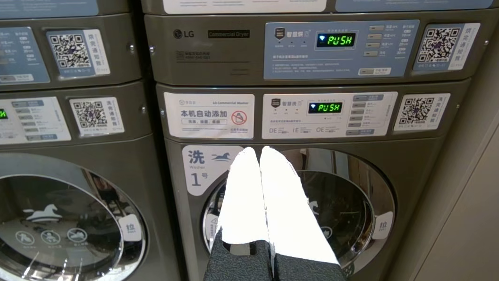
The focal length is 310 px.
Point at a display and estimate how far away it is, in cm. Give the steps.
Pixel: (329, 39)
Opposite edges: (316, 40), (355, 39)
Size in the image = sqrt((355 - 316)**2 + (40 - 39)**2) = 39 px
True size ~ 6.8 cm
Distance = focal length * true size / size in the image = 310 * 6.8 / 39 = 54.1 cm
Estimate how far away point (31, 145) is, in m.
0.675
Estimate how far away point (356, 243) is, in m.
0.874
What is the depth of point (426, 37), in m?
0.548
